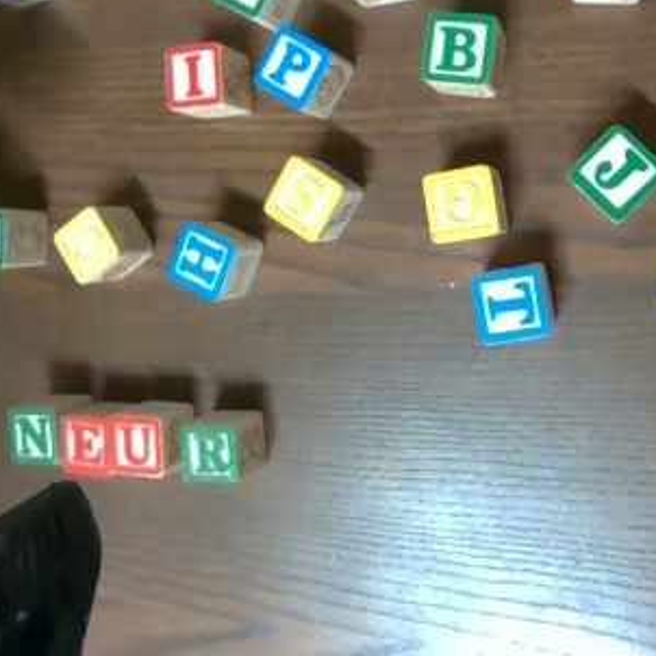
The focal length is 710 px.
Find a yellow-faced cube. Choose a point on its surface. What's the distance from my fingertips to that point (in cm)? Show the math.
Where the fingertips would meet: pixel (428, 520), depth ≈ 9.5 cm
Yellow-faced cube: pixel (463, 192), depth ≈ 30.4 cm
Ahead = object depth - fingertip depth = 30.4 - 9.5 = 20.9 cm
Right of the fingertips ≈ 1.5 cm
Down from the fingertips ≈ -6.5 cm
Total distance = √(ahead² + right² + down²) = √(20.9² + 1.5² + (-6.5)²) = 21.9 cm
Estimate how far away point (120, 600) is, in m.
0.397
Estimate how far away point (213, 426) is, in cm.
34.4
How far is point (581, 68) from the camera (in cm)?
31.8
